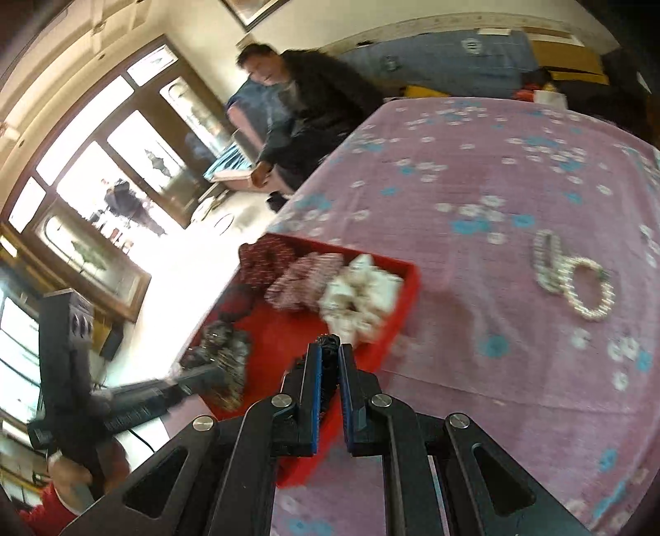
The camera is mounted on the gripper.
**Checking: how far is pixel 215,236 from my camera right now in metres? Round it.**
About 2.4 m.

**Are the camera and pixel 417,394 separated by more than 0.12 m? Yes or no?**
Yes.

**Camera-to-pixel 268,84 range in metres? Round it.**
About 0.9 m.

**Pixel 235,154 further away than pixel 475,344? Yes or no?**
Yes.

